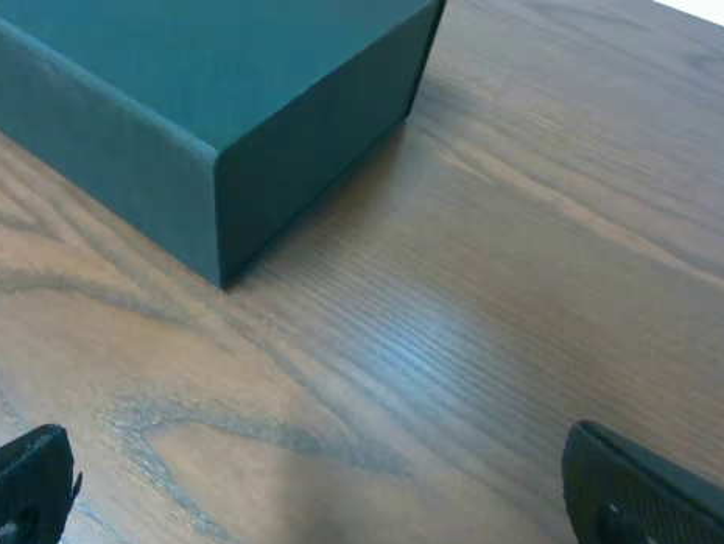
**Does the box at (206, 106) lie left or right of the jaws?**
left

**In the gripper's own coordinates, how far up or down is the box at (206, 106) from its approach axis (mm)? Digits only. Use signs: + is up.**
52

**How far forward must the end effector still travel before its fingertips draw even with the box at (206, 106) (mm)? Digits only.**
120

